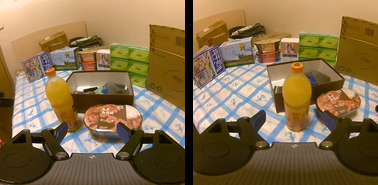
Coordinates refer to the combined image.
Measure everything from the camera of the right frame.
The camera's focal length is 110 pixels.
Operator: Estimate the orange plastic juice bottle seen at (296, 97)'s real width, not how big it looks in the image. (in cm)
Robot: 8.5
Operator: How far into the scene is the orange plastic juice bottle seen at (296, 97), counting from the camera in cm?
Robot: 31.1
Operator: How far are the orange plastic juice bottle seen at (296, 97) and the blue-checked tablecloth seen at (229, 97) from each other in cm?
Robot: 44.4
